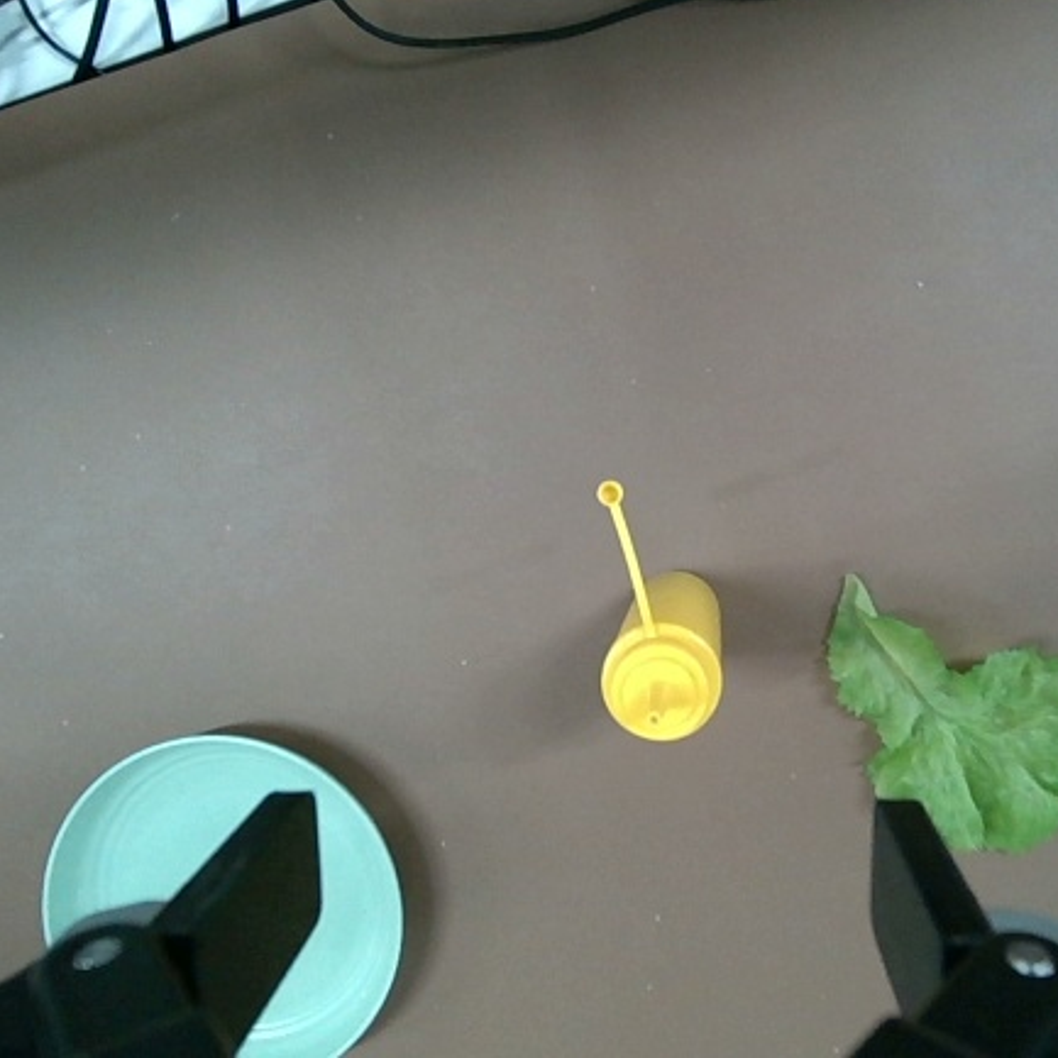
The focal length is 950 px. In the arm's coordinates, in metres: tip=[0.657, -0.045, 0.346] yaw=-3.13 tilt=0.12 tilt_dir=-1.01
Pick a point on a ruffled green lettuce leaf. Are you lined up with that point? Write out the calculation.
Ruffled green lettuce leaf: pixel (971, 729)
Going straight down, the gripper lands at: (672, 611)
Gap right in the picture ~ 0.149 m
Gap up in the picture ~ -0.079 m
Picture right, in the arm's axes = (cos(yaw), sin(yaw)) = (cos(-3.13), sin(-3.13)) = (-1.000, -0.012)
Picture up, in the arm's axes = (-sin(yaw), cos(yaw)) = (0.012, -1.000)
Move = gap right * picture right + gap up * picture up = 0.149 * (-1.000, -0.012) + (-0.079) * (0.012, -1.000) = (-0.150, 0.077) m
Target = tip + move = (0.657, -0.045) + (-0.150, 0.077) = (0.507, 0.032) m
Length of the move = sqrt((-0.150)**2 + 0.077**2) = 0.169 m
Lined up (within 0.02 m)? 0.169 >= 0.02, so no
